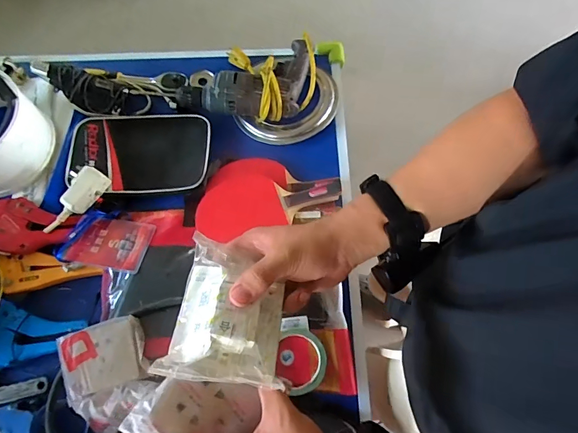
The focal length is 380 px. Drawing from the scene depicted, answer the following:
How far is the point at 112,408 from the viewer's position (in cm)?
54.5

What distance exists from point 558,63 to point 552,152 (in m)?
0.078

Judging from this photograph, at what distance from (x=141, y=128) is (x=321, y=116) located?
359 mm

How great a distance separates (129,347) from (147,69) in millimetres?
567

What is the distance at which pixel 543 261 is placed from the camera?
0.271 meters

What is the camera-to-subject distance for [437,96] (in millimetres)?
2168

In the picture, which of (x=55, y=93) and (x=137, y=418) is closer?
(x=137, y=418)

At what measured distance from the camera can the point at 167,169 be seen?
729 millimetres

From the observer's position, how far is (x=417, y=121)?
2.179m

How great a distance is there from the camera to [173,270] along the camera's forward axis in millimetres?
652

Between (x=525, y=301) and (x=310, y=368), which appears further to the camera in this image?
(x=310, y=368)

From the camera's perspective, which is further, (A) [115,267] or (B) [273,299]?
(A) [115,267]

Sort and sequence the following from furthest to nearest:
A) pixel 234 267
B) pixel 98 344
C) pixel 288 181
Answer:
pixel 288 181 > pixel 98 344 > pixel 234 267

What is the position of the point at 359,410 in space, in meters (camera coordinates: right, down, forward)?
(0.109, 0.302, 0.597)

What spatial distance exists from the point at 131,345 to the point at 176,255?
6.23 inches

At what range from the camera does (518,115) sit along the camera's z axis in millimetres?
351

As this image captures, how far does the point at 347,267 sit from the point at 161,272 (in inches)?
15.52

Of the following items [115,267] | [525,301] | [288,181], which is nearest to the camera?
[525,301]

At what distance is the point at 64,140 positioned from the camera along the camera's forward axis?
0.770m

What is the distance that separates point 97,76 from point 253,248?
2.023ft

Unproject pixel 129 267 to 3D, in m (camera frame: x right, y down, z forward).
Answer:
(-0.265, 0.085, 0.637)

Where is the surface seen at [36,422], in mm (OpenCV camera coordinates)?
(-365, 298, 553)

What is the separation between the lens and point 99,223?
2.229 feet
